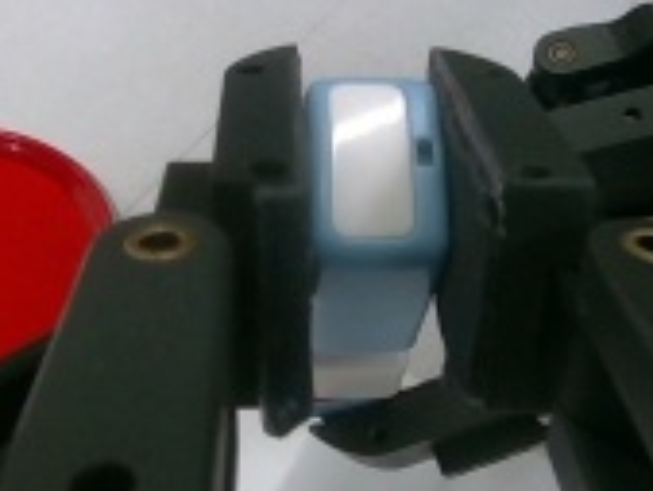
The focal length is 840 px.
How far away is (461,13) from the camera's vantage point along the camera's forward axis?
316 mm

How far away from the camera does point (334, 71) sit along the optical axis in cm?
28.1

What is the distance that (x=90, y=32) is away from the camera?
0.267 metres

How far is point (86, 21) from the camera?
0.270 meters

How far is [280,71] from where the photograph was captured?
0.105 meters

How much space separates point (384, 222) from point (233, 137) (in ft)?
0.065

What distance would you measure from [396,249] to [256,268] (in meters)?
0.018

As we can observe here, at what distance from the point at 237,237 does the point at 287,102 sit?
0.021m

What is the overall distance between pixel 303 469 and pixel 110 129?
0.115 meters

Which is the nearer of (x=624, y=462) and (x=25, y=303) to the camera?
(x=624, y=462)

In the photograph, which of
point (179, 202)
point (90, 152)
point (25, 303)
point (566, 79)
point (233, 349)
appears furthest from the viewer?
point (90, 152)

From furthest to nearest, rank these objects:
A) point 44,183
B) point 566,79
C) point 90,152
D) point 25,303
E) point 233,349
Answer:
point 90,152 > point 44,183 > point 25,303 > point 566,79 > point 233,349

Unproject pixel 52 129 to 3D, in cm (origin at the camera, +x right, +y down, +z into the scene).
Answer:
(-8.0, -3.4, 24.0)

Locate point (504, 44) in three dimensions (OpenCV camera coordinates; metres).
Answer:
(0.066, -0.075, 0.309)

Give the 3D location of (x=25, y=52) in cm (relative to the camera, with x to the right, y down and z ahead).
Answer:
(-9.4, -6.0, 25.6)

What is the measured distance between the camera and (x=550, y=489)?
0.677 feet

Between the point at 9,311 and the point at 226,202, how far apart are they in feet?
0.403

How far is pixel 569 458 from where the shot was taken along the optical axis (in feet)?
0.274

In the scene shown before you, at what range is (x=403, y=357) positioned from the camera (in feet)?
0.375

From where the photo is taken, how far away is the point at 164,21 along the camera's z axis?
0.278 metres

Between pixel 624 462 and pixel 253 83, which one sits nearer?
pixel 624 462

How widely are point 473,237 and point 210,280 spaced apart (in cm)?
3.0

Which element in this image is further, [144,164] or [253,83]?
[144,164]
